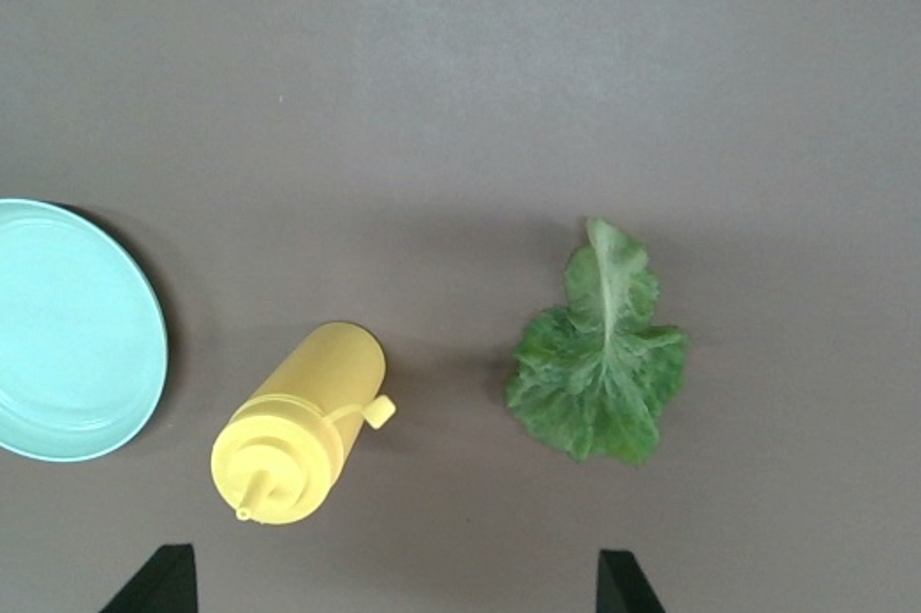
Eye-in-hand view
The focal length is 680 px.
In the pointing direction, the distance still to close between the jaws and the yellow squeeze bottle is 0.162 m.
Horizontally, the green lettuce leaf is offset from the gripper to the right.
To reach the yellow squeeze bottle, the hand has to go left.
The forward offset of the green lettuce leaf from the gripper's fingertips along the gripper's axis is 0.294 m.
